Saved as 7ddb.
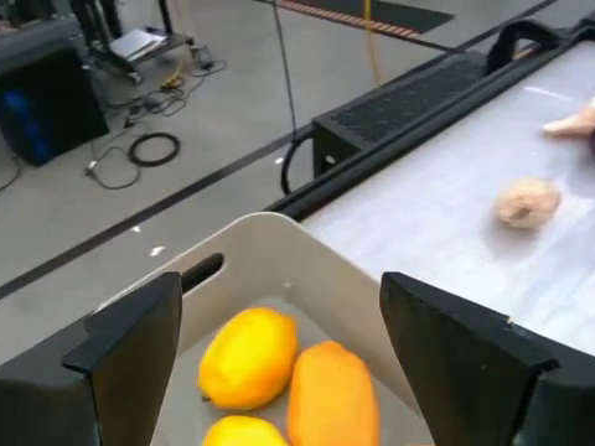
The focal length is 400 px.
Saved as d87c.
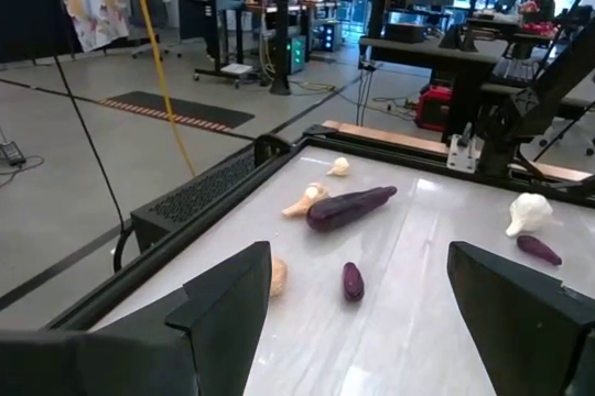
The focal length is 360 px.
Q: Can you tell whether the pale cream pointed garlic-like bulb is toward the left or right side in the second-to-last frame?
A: Right
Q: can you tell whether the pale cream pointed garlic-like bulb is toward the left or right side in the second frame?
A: Right
